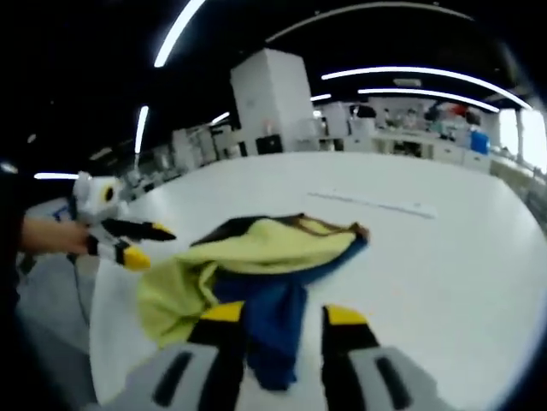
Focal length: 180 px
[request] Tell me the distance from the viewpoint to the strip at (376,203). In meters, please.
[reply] 0.332 m
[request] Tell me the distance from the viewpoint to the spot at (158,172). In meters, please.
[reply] 4.460 m
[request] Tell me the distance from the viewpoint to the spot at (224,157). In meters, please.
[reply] 5.878 m
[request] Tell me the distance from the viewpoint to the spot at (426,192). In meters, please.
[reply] 0.331 m
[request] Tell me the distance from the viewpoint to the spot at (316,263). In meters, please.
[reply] 0.198 m
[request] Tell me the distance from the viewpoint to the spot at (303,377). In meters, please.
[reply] 0.105 m
